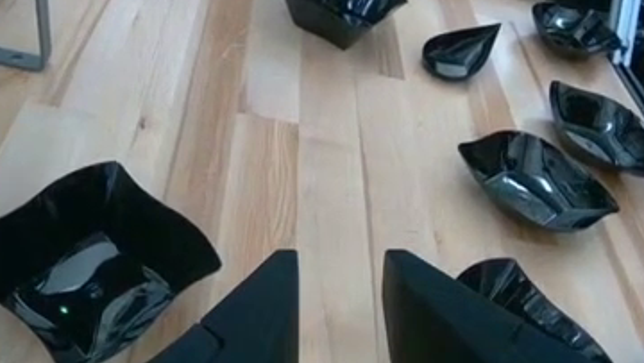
Query: Would the dark pointed plate at pixel <86, 260> make it through a 100 mm-wide passage? Answer yes or no.
Result: yes
Query: Can you tell how far the dark pointed plate at pixel <86, 260> is from the camera? Give it in millimeters. Leave out the unit.
Result: 284
